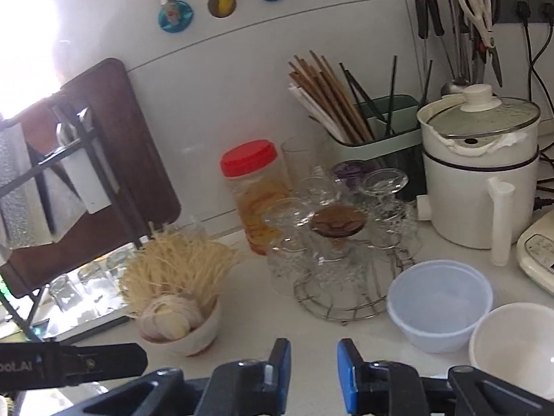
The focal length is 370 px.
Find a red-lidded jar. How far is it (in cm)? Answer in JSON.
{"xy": [251, 168], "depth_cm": 53.4}
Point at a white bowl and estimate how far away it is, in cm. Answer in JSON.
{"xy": [526, 345], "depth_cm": 34.4}
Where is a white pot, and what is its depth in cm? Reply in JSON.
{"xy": [466, 204], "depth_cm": 45.3}
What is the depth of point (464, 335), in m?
0.341
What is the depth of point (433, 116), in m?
0.496
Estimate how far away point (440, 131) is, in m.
0.424
